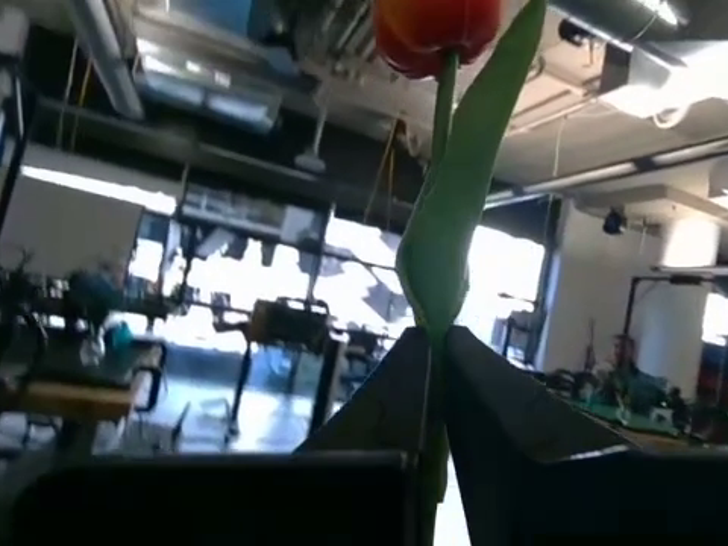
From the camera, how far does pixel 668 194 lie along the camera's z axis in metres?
4.382

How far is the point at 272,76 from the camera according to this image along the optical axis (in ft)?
11.812

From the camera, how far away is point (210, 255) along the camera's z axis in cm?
439.6

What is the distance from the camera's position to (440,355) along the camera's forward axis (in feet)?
0.311

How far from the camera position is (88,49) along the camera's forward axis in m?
2.853

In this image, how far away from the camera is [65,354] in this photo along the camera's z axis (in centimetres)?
181.6

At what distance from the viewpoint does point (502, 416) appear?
66mm

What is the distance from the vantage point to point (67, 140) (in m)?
4.274

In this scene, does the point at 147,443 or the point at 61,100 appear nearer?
the point at 147,443

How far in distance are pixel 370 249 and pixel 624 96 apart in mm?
2708

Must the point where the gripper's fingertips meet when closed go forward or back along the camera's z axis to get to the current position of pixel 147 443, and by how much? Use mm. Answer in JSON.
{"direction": "forward", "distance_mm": 2050}

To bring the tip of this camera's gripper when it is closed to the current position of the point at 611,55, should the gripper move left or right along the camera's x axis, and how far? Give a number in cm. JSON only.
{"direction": "right", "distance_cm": 125.7}

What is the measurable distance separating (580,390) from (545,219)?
189.7cm

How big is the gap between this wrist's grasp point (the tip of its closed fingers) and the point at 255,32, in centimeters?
306.5

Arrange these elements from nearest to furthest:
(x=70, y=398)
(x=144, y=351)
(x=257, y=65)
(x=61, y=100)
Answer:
(x=70, y=398)
(x=144, y=351)
(x=257, y=65)
(x=61, y=100)

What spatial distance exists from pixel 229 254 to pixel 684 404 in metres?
3.634

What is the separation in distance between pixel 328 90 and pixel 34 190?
236.4cm

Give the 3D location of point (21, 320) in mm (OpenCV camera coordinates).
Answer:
(-1114, 156, 1676)

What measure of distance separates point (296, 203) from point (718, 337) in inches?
162.71

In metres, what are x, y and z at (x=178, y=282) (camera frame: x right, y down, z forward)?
(-1.522, 0.080, 4.168)

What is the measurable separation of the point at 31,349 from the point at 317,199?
3215mm

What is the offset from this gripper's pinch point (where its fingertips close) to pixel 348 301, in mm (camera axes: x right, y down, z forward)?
(-159, 243, 4540)

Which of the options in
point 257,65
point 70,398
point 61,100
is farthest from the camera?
point 61,100

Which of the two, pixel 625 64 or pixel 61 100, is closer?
pixel 625 64

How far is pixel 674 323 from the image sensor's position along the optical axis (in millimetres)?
4244

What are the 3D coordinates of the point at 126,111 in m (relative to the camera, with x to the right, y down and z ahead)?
(-1.806, -1.234, 3.862)
